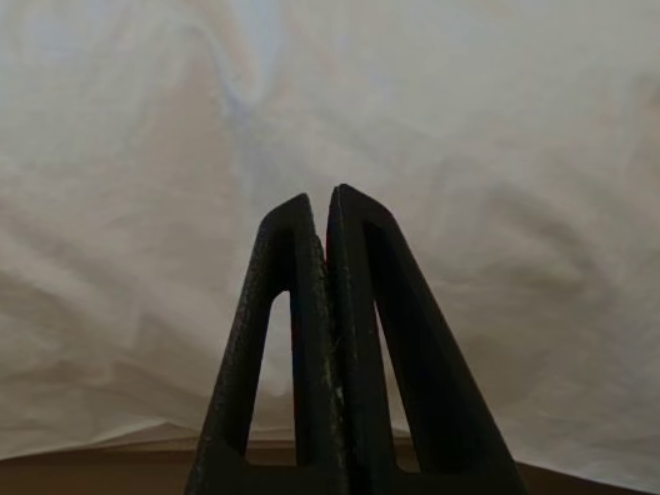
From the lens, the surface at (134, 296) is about 41.3 centimetres away.
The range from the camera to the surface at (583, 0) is 41.6 centimetres.
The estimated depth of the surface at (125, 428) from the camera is 50.1 centimetres.
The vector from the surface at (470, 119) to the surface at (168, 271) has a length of 16.5 centimetres.
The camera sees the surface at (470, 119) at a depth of 39.2 centimetres.
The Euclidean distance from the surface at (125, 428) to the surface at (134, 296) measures 12.7 centimetres.
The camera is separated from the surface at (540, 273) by 39.9 centimetres.
